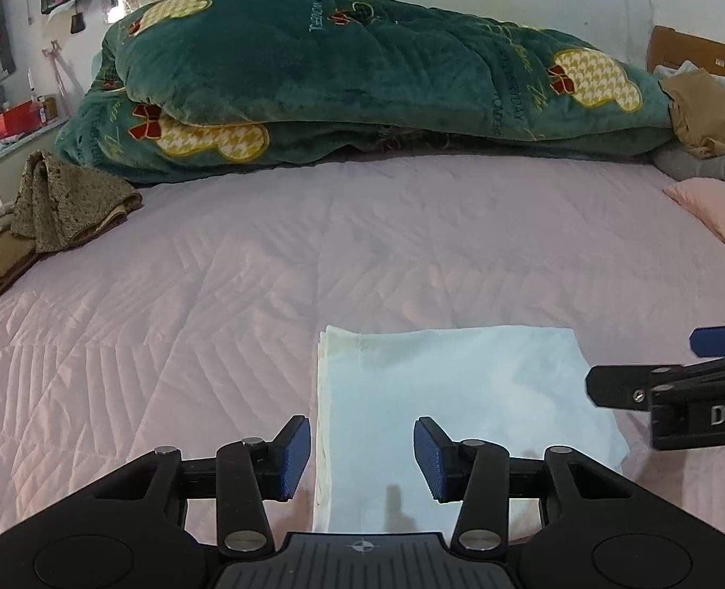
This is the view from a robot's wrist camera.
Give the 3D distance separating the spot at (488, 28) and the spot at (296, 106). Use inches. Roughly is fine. They're about 20 in apart.
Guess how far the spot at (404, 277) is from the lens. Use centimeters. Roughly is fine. About 42 cm from the camera.
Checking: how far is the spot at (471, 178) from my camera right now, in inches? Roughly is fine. Its depth is about 26 in.
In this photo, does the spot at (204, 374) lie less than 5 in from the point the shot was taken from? No
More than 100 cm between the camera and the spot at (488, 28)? No
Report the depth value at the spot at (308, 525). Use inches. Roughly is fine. About 8 in from the camera.
